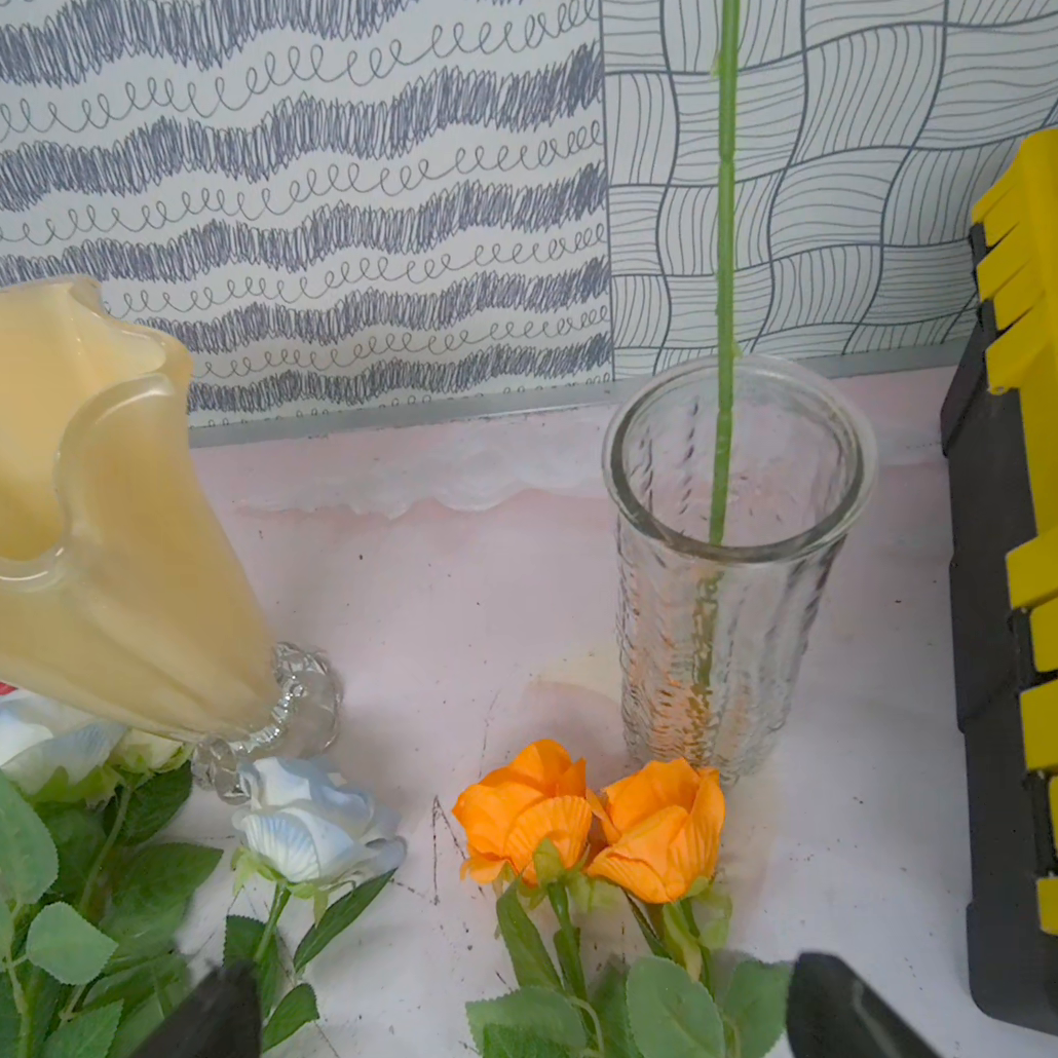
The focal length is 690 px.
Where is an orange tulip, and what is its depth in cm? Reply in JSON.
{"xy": [666, 806], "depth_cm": 30.7}
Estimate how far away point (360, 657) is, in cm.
42.4
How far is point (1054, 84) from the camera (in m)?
0.371
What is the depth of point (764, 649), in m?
0.240
